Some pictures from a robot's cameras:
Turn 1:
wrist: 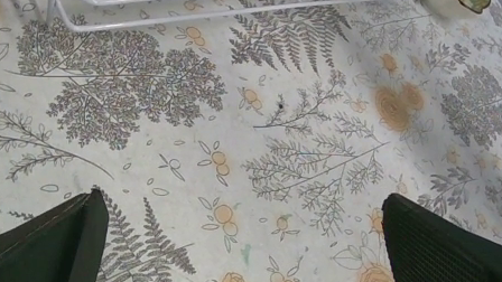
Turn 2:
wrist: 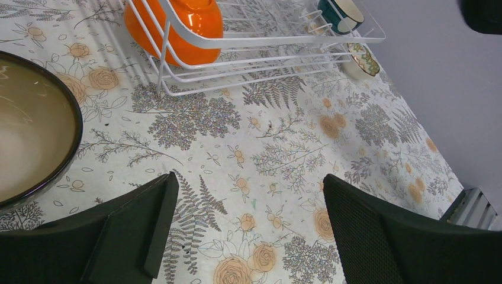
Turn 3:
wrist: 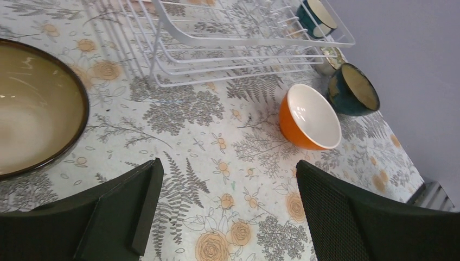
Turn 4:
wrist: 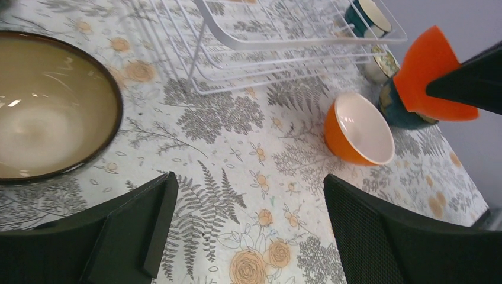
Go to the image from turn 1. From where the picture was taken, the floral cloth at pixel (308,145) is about 35.4 cm away.
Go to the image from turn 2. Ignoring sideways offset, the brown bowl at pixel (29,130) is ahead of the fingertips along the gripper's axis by 5.0 cm.
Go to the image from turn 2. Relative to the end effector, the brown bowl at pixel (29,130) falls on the left.
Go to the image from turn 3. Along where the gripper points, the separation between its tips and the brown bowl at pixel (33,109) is 6.6 cm.
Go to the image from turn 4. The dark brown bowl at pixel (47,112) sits 18.0 cm from the gripper's fingertips.
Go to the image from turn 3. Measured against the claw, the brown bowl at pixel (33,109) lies left.
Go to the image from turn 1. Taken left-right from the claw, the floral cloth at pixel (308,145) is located 4.7 cm to the right.
